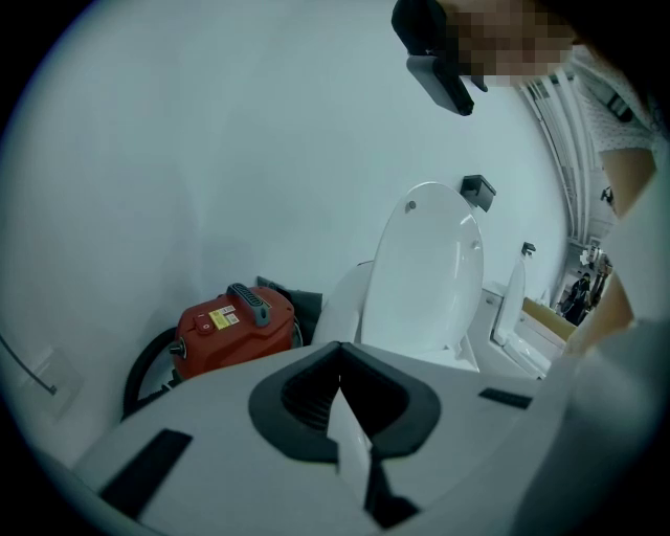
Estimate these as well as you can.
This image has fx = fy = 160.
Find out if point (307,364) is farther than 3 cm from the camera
Yes
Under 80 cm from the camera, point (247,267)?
Yes
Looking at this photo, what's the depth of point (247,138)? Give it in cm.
36.7 cm
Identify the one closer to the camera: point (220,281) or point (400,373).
Point (400,373)
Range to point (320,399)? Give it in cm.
7.8 cm
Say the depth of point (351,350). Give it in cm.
9.1 cm
